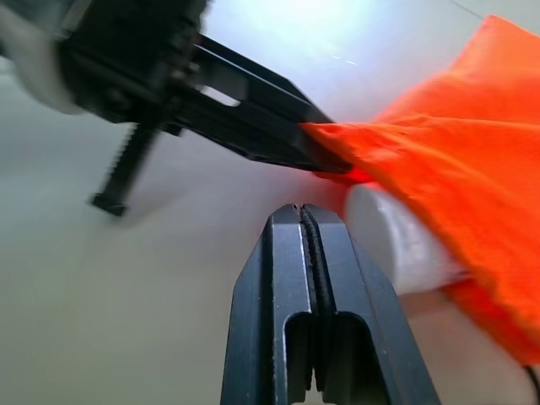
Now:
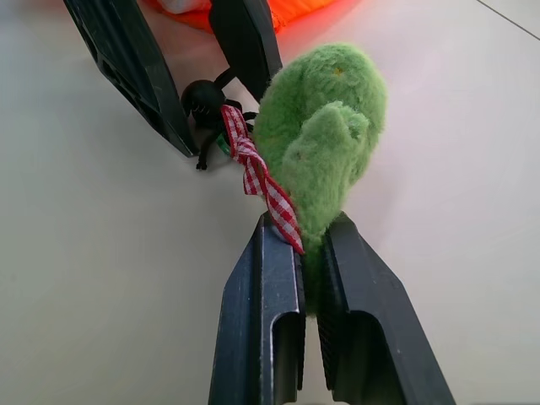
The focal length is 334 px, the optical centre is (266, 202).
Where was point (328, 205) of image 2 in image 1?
moved
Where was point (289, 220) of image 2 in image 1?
moved
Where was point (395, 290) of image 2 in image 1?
on the gripper
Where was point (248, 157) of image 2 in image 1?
moved
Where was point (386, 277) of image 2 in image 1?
on the gripper
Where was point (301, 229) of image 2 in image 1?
moved
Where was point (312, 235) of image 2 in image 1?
moved
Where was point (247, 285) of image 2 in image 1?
on the gripper
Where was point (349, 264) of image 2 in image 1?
on the gripper
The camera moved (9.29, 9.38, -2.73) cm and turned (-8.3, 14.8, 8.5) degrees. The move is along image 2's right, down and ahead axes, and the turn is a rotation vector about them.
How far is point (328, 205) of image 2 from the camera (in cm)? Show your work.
Same point in image 1: it moved, so can't triangulate
Estimated depth ≈ 7.3 cm
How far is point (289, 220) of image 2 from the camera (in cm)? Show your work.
Same point in image 1: it moved, so can't triangulate
Estimated depth ≈ 7.2 cm
